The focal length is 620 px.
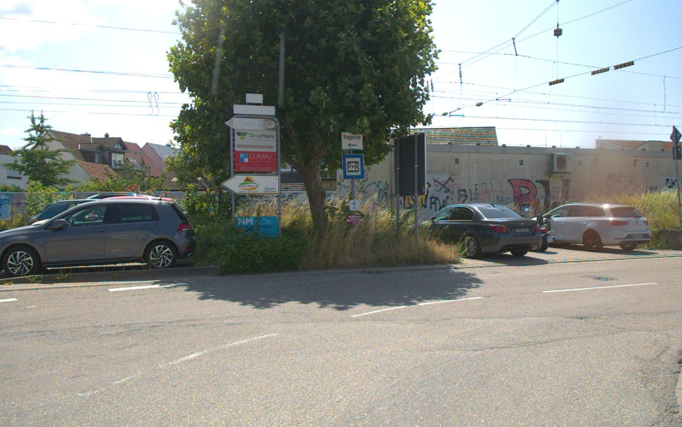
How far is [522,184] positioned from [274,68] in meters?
13.7

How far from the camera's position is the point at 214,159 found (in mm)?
16052

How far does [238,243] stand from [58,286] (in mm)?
3768

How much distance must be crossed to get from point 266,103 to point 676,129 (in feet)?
44.0

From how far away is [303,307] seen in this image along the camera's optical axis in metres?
9.47

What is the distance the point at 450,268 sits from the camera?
573 inches

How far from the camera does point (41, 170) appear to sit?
48868 millimetres

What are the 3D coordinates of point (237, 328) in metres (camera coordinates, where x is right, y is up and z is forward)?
(-1.33, -1.40, 7.92)

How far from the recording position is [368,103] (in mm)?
14038

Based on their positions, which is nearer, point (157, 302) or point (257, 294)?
point (157, 302)

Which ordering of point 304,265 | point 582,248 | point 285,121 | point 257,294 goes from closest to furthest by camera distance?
1. point 257,294
2. point 304,265
3. point 285,121
4. point 582,248

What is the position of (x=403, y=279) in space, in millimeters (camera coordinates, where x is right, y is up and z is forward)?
(1262, -1277, 12529)

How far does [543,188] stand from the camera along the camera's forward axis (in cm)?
2545

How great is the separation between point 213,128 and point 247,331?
9206 millimetres

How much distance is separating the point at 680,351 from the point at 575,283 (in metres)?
5.37

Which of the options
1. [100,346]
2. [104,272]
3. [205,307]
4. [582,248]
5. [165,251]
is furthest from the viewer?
[582,248]

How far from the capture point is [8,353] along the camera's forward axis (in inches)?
254

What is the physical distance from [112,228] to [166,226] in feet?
3.44

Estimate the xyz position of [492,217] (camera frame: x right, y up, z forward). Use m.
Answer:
(4.00, -0.10, 16.35)

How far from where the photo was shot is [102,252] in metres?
12.4

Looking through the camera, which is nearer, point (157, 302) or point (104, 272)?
point (157, 302)

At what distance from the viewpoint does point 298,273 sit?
13216 millimetres

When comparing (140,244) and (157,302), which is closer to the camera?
(157,302)
